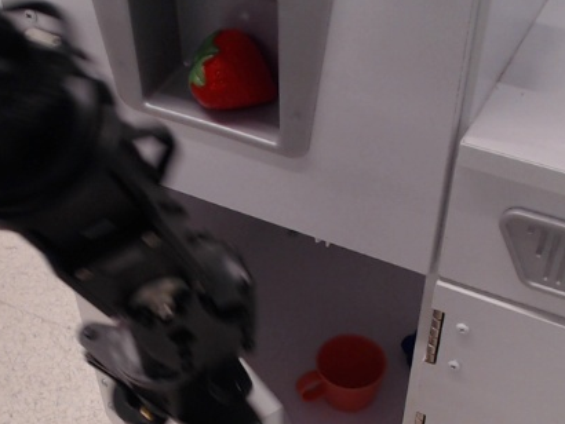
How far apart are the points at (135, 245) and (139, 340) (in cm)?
4.4
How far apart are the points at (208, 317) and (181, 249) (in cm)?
5.5
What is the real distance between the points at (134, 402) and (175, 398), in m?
0.053
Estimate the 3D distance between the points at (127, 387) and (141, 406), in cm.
1.2
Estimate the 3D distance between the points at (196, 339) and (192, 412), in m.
0.088
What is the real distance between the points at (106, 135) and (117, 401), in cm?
21.4
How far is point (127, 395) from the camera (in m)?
0.385
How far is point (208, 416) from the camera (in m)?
0.366
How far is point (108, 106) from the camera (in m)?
0.199
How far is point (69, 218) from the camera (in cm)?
22.5
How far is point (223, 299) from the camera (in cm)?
30.4
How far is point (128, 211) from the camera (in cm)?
23.3
